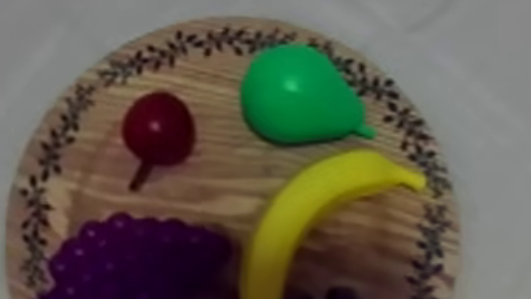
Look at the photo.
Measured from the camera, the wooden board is 36.8 cm away.
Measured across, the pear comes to 7.2 cm.
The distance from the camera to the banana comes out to 36.1 cm.
